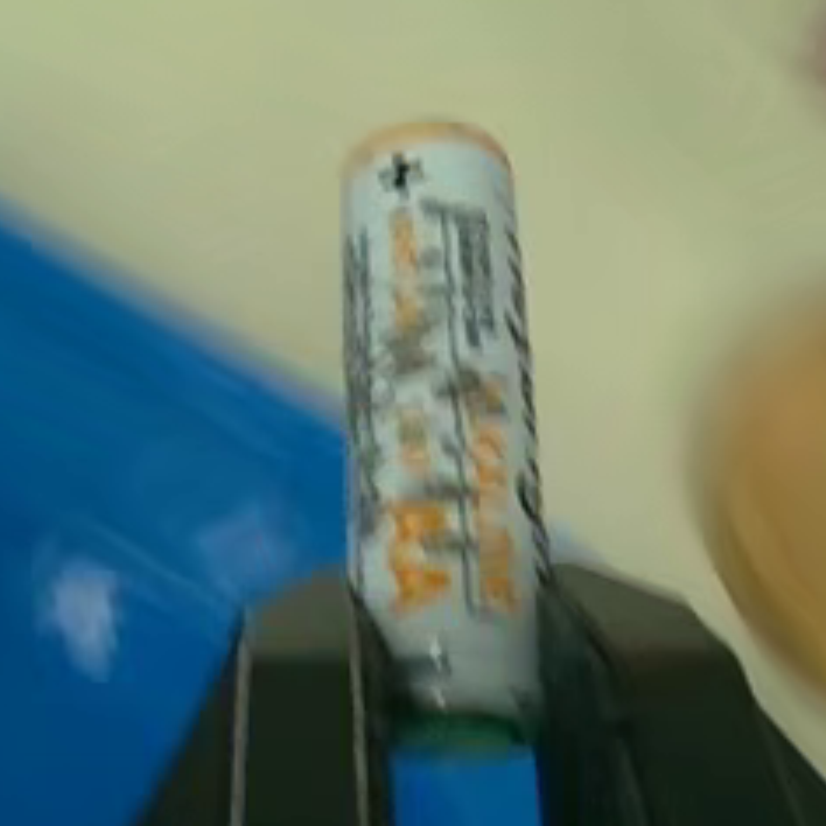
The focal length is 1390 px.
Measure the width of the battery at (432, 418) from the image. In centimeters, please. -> 1.4 centimeters
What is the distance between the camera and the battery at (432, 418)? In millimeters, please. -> 101 millimeters
